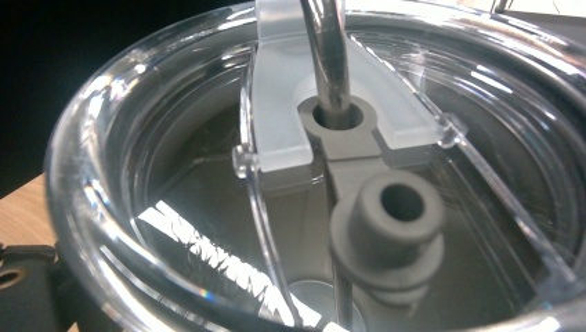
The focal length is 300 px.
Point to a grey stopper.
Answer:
(387, 223)

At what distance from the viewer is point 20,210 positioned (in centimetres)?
41.4

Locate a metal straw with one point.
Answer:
(325, 47)

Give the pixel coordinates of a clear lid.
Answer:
[172, 139]

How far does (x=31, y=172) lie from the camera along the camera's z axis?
491 millimetres
